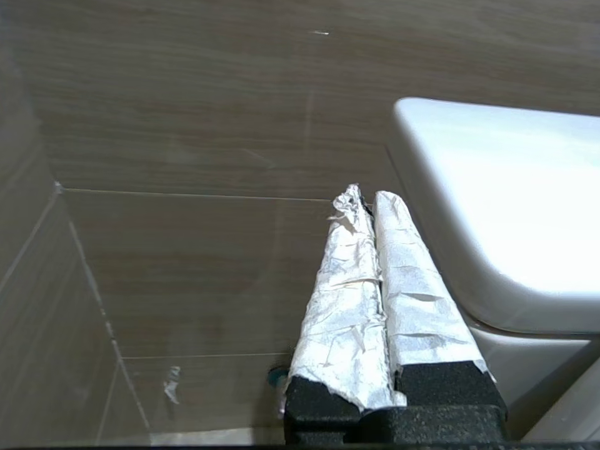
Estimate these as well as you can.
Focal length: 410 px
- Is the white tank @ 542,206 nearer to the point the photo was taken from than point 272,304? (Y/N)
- Y
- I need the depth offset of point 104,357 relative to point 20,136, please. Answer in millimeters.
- 198 mm
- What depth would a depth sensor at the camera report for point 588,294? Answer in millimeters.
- 150 mm
